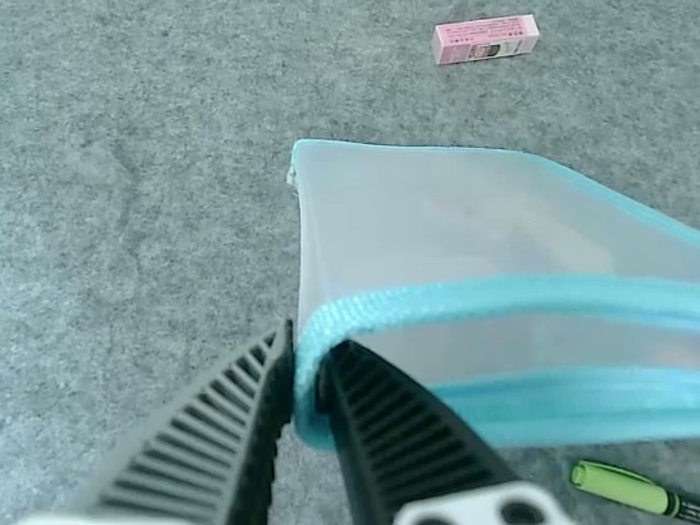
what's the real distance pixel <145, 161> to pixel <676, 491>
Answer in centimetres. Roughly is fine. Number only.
29
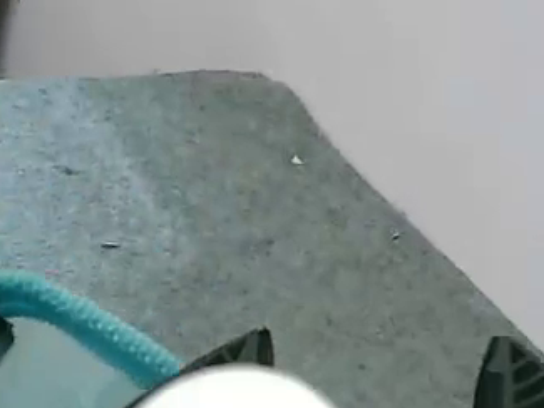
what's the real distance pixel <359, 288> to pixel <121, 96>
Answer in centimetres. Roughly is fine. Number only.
20
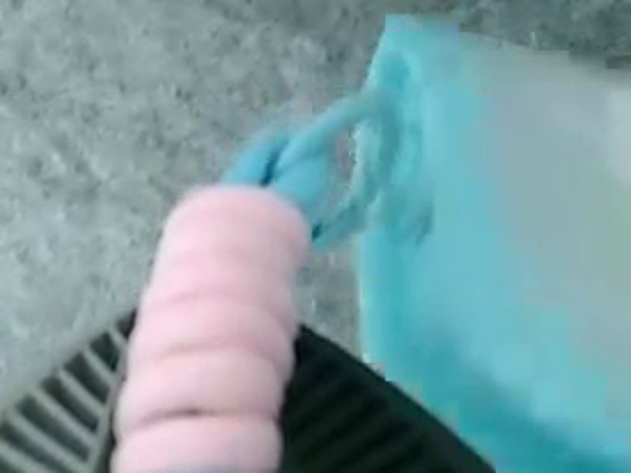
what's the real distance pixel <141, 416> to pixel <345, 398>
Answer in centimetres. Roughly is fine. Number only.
2
